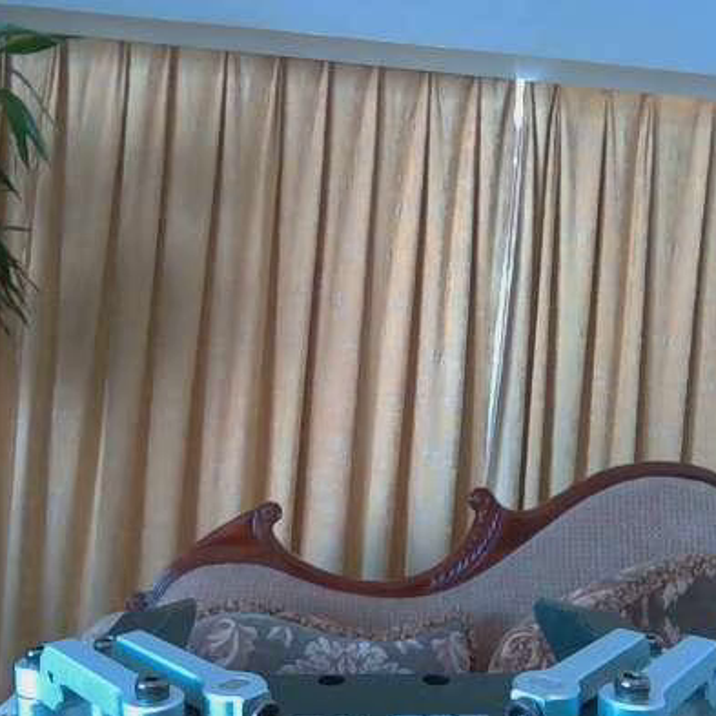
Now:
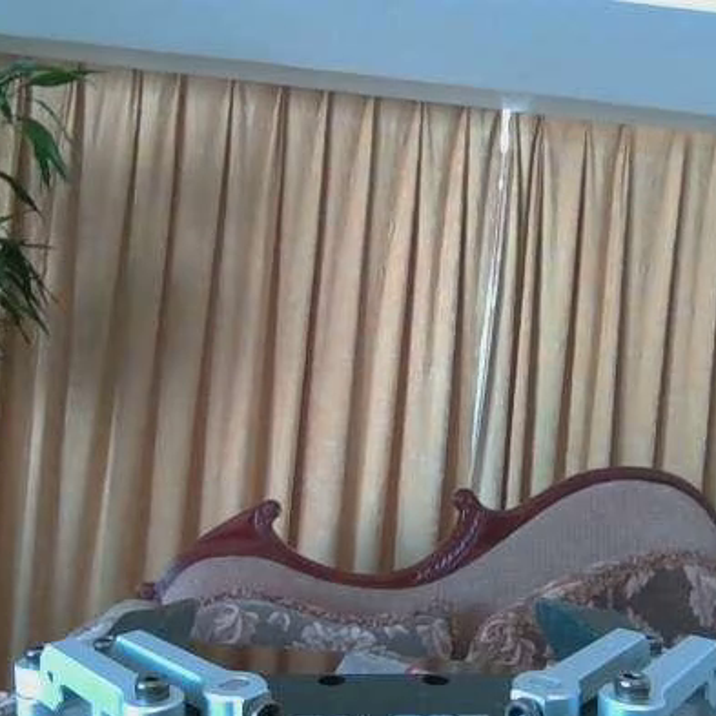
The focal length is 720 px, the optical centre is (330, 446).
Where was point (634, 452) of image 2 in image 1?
[662, 446]
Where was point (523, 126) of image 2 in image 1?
[539, 97]
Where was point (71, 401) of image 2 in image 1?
[59, 398]
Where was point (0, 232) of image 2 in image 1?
out of view
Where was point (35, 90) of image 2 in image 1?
[15, 62]
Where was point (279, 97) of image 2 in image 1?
[276, 69]
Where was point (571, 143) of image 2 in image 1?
[590, 114]
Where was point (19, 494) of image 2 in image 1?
[4, 497]
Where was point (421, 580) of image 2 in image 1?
[435, 587]
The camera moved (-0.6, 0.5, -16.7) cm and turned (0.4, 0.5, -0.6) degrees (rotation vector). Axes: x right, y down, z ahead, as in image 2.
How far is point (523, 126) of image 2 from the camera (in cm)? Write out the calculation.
Match in image 1: (539, 97)
Lens distortion: small
Corrected for the turn = (539, 97) rotated by (-0.4, -0.5, 0.6) degrees = (535, 106)
Disparity in y = 106 - 126 = -20 px
Pixels from centre = 106 - 446 = -340 px
Depth = (focal length · move down - pixels from centre · move ahead) / disparity = (720 · 0.5 - (-340) · (-16.7)) / (-20) = (360 - 5678) / (-20) = -5318 / (-20) = 265.9 cm
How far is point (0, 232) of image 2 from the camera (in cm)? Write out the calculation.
Match in image 1: out of view, so can't triangulate
Depth ≈ 248.0 cm
